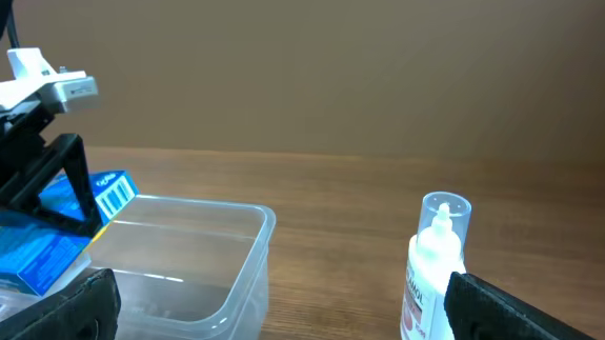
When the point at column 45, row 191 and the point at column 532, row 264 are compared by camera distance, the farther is the point at column 532, row 264.
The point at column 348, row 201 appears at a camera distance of 489 mm.
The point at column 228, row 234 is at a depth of 311 mm.
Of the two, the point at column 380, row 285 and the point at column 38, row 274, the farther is the point at column 380, row 285.
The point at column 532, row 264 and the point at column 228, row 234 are 316 mm apart.
